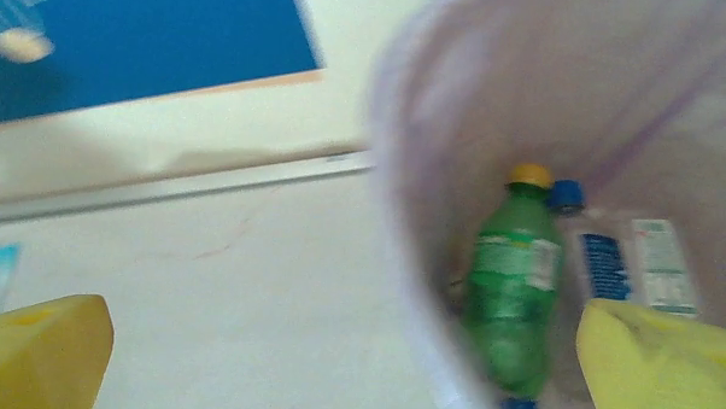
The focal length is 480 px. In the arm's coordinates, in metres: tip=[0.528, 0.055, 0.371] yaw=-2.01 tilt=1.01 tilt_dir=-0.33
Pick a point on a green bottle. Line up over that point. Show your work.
Green bottle: at (513, 280)
Spot straight below the gripper: (412, 404)
Error right in the picture ≈ 0.071 m
Error up in the picture ≈ 0.063 m
Picture right, in the arm's axes = (cos(yaw), sin(yaw)) = (cos(-2.01), sin(-2.01)) = (-0.425, -0.905)
Picture up, in the arm's axes = (-sin(yaw), cos(yaw)) = (0.905, -0.425)
Move = error right × picture right + error up × picture up = 0.071 × (-0.425, -0.905) + 0.063 × (0.905, -0.425) = (0.027, -0.091) m
Target = tip + move = (0.528, 0.055) + (0.027, -0.091) = (0.555, -0.036) m
Length of the move = √(0.027² + (-0.091)²) = 0.095 m
Lined up to begin with (within 0.02 m)? 0.095 ≥ 0.02, so no
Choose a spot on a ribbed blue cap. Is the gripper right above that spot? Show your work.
Ribbed blue cap: at (566, 196)
Spot straight below the gripper: (412, 404)
Error right in the picture ≈ 0.136 m
Error up in the picture ≈ 0.148 m
Picture right, in the arm's axes = (cos(yaw), sin(yaw)) = (cos(-2.01), sin(-2.01)) = (-0.425, -0.905)
Picture up, in the arm's axes = (-sin(yaw), cos(yaw)) = (0.905, -0.425)
Move = error right × picture right + error up × picture up = 0.136 × (-0.425, -0.905) + 0.148 × (0.905, -0.425) = (0.076, -0.186) m
Target = tip + move = (0.528, 0.055) + (0.076, -0.186) = (0.604, -0.131) m
Length of the move = √(0.076² + (-0.186)²) = 0.201 m
Lined up (within 0.02 m)? 0.201 ≥ 0.02, so no
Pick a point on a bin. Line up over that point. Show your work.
Bin: at (574, 59)
Spot straight below the gripper: (412, 404)
Error right in the picture ≈ 0.118 m
Error up in the picture ≈ 0.178 m
Picture right, in the arm's axes = (cos(yaw), sin(yaw)) = (cos(-2.01), sin(-2.01)) = (-0.425, -0.905)
Picture up, in the arm's axes = (-sin(yaw), cos(yaw)) = (0.905, -0.425)
Move = error right × picture right + error up × picture up = 0.118 × (-0.425, -0.905) + 0.178 × (0.905, -0.425) = (0.111, -0.182) m
Target = tip + move = (0.528, 0.055) + (0.111, -0.182) = (0.639, -0.127) m
Length of the move = √(0.111² + (-0.182)²) = 0.213 m
Lined up to begin with (within 0.02 m)? 0.213 ≥ 0.02, so no
